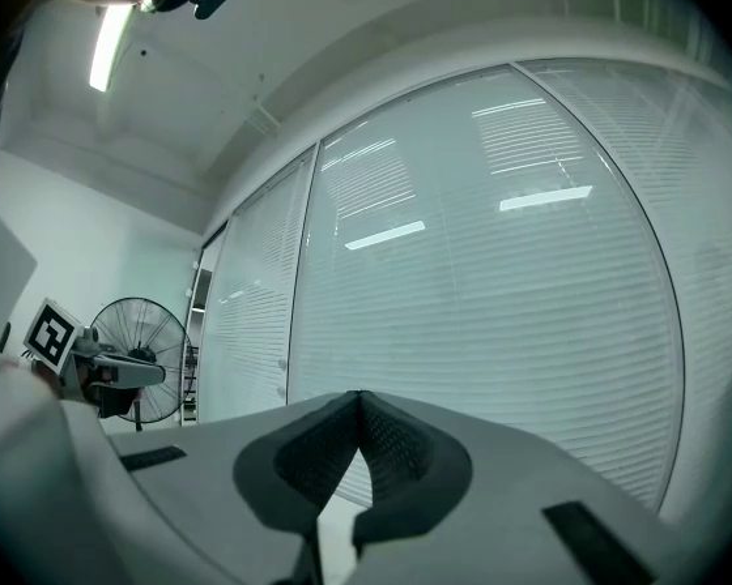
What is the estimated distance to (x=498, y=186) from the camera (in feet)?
1.352

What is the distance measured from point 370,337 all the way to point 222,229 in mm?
1921

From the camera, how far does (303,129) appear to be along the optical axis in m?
1.131

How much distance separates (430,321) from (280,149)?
5.329ft

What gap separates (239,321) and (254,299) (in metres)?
0.163

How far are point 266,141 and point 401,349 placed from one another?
2.303m

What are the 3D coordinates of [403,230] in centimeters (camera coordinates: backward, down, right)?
(-53.1, -17.4, 10.4)

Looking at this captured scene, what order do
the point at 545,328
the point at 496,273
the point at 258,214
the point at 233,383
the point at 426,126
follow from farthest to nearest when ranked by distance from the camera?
the point at 258,214
the point at 233,383
the point at 426,126
the point at 496,273
the point at 545,328

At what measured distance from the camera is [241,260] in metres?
1.088

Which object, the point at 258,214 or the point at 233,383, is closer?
the point at 233,383

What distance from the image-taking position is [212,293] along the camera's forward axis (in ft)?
4.139

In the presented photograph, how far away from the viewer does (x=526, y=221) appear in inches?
14.28

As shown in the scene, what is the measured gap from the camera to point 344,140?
0.843 m

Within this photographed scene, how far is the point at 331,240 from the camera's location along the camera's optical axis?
67.8 cm

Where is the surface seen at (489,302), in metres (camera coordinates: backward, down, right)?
(-0.375, 0.021, 0.259)

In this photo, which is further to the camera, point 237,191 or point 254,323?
point 237,191

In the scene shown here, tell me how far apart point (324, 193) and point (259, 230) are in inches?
20.85

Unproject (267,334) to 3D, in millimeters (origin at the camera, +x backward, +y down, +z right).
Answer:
(-747, 173, -401)

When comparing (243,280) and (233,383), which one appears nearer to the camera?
(233,383)

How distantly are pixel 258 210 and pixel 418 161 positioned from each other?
1.085m

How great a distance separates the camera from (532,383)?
291 millimetres

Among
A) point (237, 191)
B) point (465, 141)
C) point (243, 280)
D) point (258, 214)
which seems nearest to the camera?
point (465, 141)

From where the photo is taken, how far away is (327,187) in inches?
31.00
